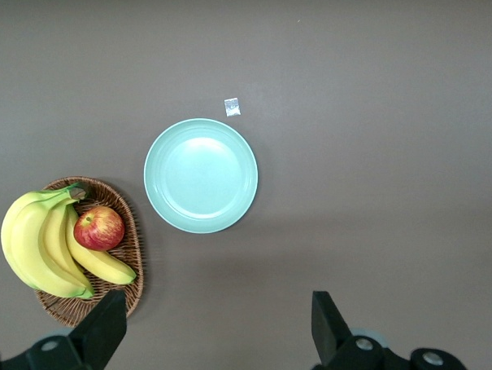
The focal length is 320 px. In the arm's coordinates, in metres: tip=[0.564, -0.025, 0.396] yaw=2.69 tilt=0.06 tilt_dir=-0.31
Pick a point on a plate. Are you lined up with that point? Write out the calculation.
Plate: at (200, 169)
Spot straight below the gripper: (246, 192)
Gap right in the picture: about -0.082 m
Gap up in the picture: about 0.040 m
Picture right, in the arm's axes = (cos(yaw), sin(yaw)) = (cos(2.69), sin(2.69)) = (-0.900, 0.436)
Picture up, in the arm's axes = (-sin(yaw), cos(yaw)) = (-0.436, -0.900)
Move = gap right * picture right + gap up * picture up = -0.082 * (-0.900, 0.436) + 0.040 * (-0.436, -0.900) = (0.056, -0.072) m
New position = tip + move = (0.564, -0.025) + (0.056, -0.072) = (0.620, -0.097) m
Distance to move = sqrt(0.056^2 + (-0.072)^2) = 0.091 m
Lined up (within 0.02 m)? 0.091 >= 0.02, so no
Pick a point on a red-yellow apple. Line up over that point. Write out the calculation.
Red-yellow apple: at (99, 231)
Spot straight below the gripper: (246, 192)
Gap right in the picture: about -0.240 m
Gap up in the picture: about -0.052 m
Picture right, in the arm's axes = (cos(yaw), sin(yaw)) = (cos(2.69), sin(2.69)) = (-0.900, 0.436)
Picture up, in the arm's axes = (-sin(yaw), cos(yaw)) = (-0.436, -0.900)
Move = gap right * picture right + gap up * picture up = -0.240 * (-0.900, 0.436) + (-0.052) * (-0.436, -0.900) = (0.239, -0.058) m
New position = tip + move = (0.564, -0.025) + (0.239, -0.058) = (0.803, -0.083) m
Distance to move = sqrt(0.239^2 + (-0.058)^2) = 0.246 m
Lined up already (within 0.02 m)? 0.246 >= 0.02, so no
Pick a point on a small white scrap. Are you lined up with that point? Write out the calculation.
Small white scrap: at (231, 104)
Spot straight below the gripper: (246, 192)
Gap right in the picture: about -0.025 m
Gap up in the picture: about 0.153 m
Picture right, in the arm's axes = (cos(yaw), sin(yaw)) = (cos(2.69), sin(2.69)) = (-0.900, 0.436)
Picture up, in the arm's axes = (-sin(yaw), cos(yaw)) = (-0.436, -0.900)
Move = gap right * picture right + gap up * picture up = -0.025 * (-0.900, 0.436) + 0.153 * (-0.436, -0.900) = (-0.044, -0.149) m
New position = tip + move = (0.564, -0.025) + (-0.044, -0.149) = (0.520, -0.174) m
Distance to move = sqrt((-0.044)^2 + (-0.149)^2) = 0.155 m
Lined up (within 0.02 m)? 0.155 >= 0.02, so no
